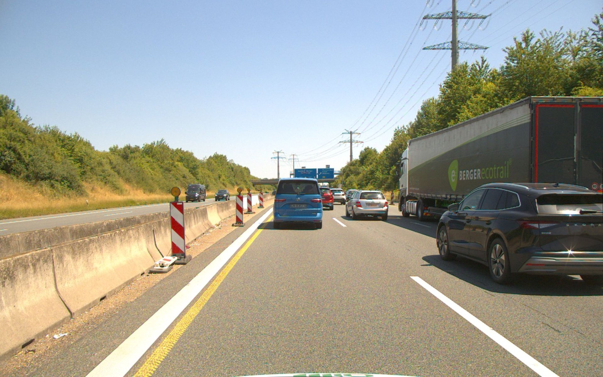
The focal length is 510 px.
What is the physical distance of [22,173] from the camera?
168 feet

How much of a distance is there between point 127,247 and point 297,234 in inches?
345

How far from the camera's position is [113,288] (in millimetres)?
7164

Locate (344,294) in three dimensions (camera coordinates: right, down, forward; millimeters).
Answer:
(558, 1509, 7396)

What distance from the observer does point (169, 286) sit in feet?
25.8

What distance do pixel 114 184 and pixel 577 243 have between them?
238ft

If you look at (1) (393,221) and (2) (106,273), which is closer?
(2) (106,273)

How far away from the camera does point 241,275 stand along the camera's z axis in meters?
8.99

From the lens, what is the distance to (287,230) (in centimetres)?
1838

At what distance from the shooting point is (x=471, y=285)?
26.6 ft

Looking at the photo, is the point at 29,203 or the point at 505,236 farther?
the point at 29,203

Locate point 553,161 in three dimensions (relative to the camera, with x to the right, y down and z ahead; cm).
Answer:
(642, -61, 1317)

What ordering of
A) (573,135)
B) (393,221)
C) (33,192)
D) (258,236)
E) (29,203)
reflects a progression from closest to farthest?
(573,135) → (258,236) → (393,221) → (29,203) → (33,192)

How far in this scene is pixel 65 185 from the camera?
181 feet

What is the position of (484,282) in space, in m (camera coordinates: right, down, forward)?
(2.93, 1.53, 8.37)

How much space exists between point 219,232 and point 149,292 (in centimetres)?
1025

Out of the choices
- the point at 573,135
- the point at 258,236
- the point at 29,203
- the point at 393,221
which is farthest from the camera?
the point at 29,203

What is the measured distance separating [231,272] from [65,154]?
2316 inches

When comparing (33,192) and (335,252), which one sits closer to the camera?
(335,252)

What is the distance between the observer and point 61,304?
566cm

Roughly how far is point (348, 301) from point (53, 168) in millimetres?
53695

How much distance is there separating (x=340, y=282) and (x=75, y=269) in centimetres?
398

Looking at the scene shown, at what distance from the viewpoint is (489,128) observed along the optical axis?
54.2ft
